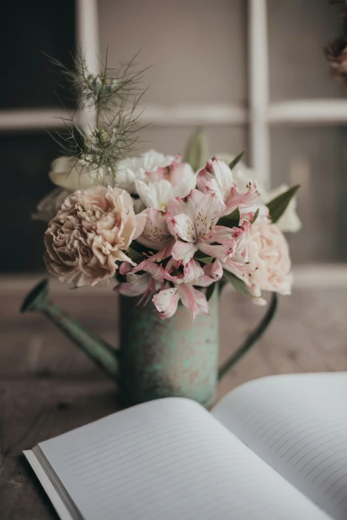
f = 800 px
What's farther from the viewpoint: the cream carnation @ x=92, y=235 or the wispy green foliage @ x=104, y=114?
wispy green foliage
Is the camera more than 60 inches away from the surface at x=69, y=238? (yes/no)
no
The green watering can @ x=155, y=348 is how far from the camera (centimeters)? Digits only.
71.4
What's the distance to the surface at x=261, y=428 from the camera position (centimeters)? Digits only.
64.9
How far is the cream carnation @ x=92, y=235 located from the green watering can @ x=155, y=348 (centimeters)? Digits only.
15.4
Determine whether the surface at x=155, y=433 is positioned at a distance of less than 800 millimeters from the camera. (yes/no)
yes
